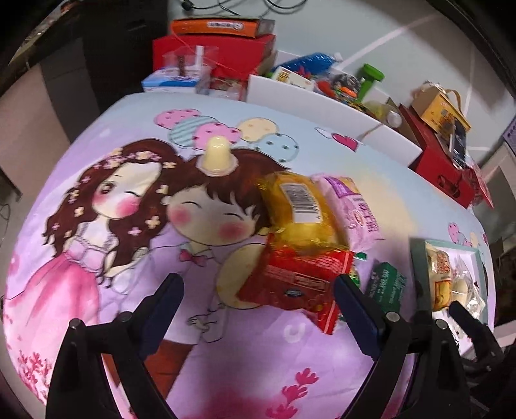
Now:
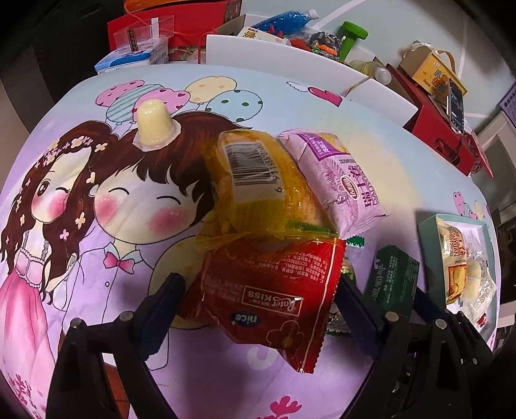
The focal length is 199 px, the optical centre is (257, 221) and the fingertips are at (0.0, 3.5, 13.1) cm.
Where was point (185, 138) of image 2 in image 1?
[242, 170]
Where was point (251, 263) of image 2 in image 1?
[298, 260]
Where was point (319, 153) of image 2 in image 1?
[339, 193]
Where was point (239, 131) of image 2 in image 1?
[289, 174]
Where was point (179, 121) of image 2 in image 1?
[235, 155]
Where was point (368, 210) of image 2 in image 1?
[370, 234]
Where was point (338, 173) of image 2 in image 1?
[351, 208]
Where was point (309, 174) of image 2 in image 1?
[331, 206]
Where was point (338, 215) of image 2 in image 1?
[349, 236]
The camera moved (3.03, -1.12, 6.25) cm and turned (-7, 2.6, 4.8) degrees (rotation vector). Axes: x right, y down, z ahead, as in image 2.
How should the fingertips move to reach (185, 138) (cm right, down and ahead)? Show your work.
Match in image 1: (242, 170)
Lens distortion: too large to triangulate
Estimated depth ~ 15.9 cm
Right of the camera ~ -6.5 cm
Down from the camera ~ -7.5 cm
Offset = (right, down, depth) - fingertips = (-6.5, -7.5, 15.9) - (0.0, 3.5, 13.1) = (-6.5, -11.0, 2.8) cm
Is that point where the fingertips would close? no
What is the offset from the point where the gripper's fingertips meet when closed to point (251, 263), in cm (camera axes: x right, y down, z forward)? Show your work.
Match in image 1: (298, 260)
Lens distortion: too large to triangulate
Estimated depth ~ 9.4 cm
Right of the camera = (x - centre x) * depth / focal length = (251 - 257) * 9.4 / 199 = -0.3 cm
Down from the camera = (y - centre y) * depth / focal length = (263 - 221) * 9.4 / 199 = 2.0 cm
Offset = (right, down, depth) - fingertips = (-0.3, 2.0, 9.4) - (0.0, 3.5, 13.1) = (-0.3, -1.5, -3.7) cm
Is that point where the fingertips would close? no
